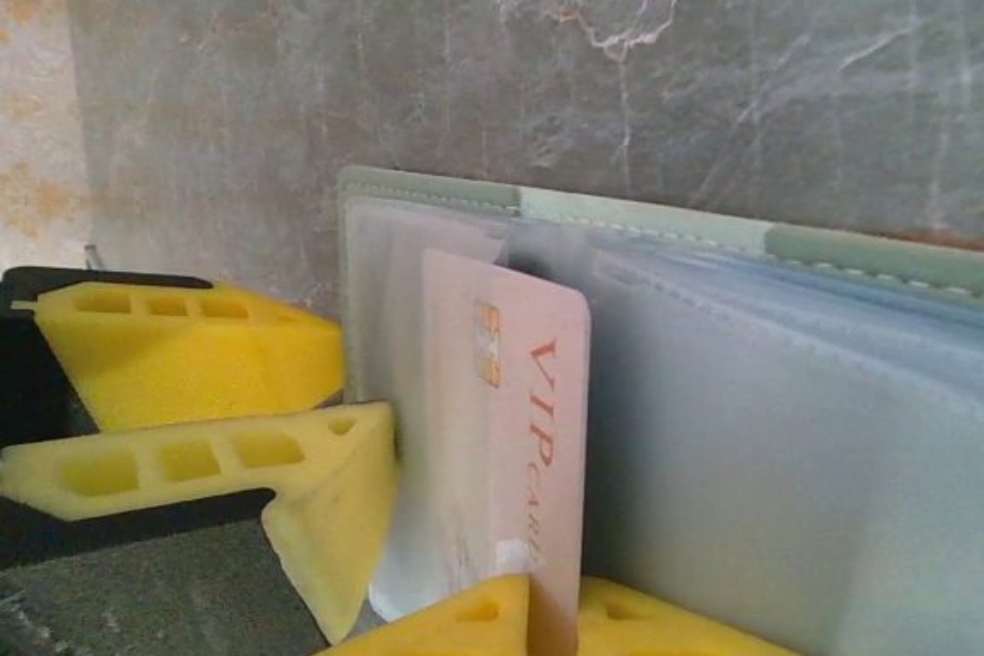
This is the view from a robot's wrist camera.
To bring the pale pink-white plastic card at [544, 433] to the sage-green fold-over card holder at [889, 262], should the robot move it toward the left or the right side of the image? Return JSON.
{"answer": "right"}
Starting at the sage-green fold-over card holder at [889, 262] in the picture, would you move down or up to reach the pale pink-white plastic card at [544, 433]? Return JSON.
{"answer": "down"}
